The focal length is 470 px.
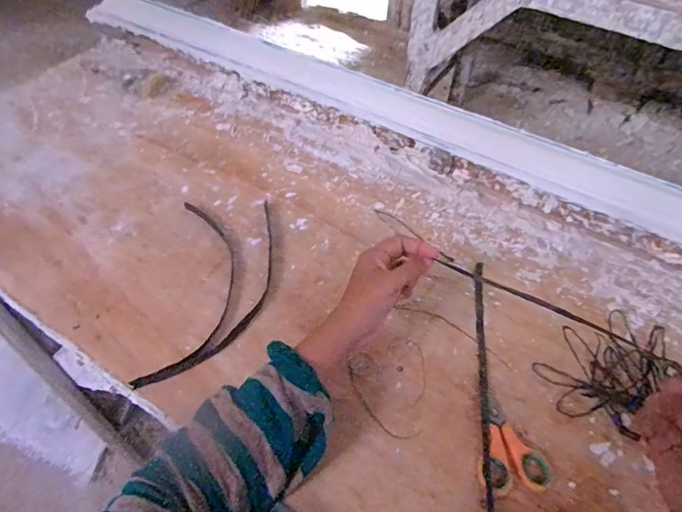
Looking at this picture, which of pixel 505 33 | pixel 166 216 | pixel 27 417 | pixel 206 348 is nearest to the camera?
pixel 206 348

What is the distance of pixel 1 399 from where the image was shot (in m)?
1.274

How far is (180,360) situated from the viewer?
49.1cm

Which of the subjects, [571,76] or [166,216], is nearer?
[166,216]

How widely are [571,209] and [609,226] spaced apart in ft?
0.162

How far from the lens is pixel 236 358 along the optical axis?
502 millimetres

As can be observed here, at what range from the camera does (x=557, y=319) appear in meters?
0.548

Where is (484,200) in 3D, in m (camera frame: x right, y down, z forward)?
(0.199, -0.077, 0.665)

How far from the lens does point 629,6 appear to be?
1211 millimetres

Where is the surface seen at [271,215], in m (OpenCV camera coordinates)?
(-0.094, -0.054, 0.632)

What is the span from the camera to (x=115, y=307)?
0.535 m

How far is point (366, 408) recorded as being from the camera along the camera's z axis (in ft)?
1.554

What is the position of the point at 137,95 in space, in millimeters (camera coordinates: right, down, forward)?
(-350, -274, 800)

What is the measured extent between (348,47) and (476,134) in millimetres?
2123

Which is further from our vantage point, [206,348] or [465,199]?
[465,199]

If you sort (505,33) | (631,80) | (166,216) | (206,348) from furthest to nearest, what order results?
(505,33) > (631,80) > (166,216) > (206,348)

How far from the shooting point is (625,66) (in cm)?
221.3

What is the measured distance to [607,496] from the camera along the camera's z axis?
433mm

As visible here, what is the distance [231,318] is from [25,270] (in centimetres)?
26.9

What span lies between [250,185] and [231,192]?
0.096 feet

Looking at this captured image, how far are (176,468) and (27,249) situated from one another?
0.382 metres

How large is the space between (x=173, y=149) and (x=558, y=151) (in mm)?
564

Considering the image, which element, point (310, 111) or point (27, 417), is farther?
point (27, 417)
